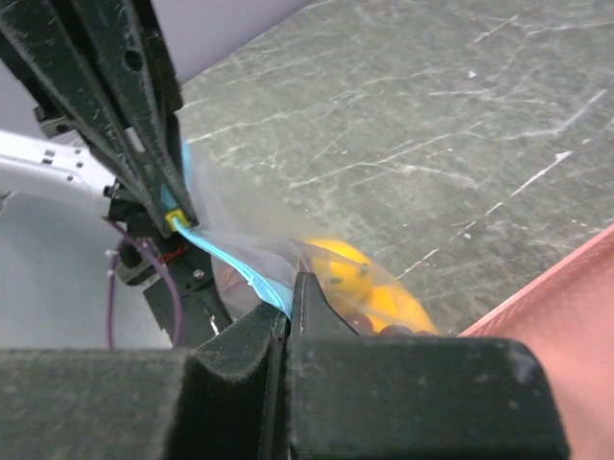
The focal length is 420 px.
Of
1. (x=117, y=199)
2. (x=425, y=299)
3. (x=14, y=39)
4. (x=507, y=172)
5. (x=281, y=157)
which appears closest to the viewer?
(x=14, y=39)

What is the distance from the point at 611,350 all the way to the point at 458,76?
408 millimetres

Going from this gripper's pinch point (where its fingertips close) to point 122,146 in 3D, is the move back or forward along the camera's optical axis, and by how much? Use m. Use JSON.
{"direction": "forward", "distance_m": 0.043}

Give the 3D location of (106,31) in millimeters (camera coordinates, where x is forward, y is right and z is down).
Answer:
(175, -85, -84)

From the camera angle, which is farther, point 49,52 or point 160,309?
point 160,309

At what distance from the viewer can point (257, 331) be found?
9.0 centimetres

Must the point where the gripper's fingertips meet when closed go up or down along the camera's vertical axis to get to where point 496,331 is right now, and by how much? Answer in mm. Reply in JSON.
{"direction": "down", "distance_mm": 92}

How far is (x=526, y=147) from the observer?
53.3cm

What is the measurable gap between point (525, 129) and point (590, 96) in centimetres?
10.0

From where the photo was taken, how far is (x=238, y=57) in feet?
2.398

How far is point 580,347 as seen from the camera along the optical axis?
0.422 m

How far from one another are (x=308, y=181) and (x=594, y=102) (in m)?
0.395

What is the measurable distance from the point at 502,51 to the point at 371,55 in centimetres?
19.5

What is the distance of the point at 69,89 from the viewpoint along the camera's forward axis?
17.8cm

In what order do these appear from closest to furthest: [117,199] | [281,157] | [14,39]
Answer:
1. [14,39]
2. [117,199]
3. [281,157]

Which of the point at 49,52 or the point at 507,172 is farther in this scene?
the point at 507,172

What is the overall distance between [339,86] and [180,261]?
0.355 meters

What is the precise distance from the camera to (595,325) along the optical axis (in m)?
0.427

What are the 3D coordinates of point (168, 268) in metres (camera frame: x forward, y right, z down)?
(0.564, -0.187, 0.052)

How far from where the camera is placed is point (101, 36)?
175 mm

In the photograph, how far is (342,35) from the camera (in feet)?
2.281

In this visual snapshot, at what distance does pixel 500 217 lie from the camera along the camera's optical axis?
502mm

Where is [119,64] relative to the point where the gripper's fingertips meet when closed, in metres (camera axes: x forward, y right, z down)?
(0.033, -0.079, -0.090)

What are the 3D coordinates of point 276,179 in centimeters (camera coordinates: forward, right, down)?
(60.1, -4.3, -7.2)

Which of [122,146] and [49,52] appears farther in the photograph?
[122,146]

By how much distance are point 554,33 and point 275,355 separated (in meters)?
0.715

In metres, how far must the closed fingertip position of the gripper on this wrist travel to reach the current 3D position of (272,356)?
0.075
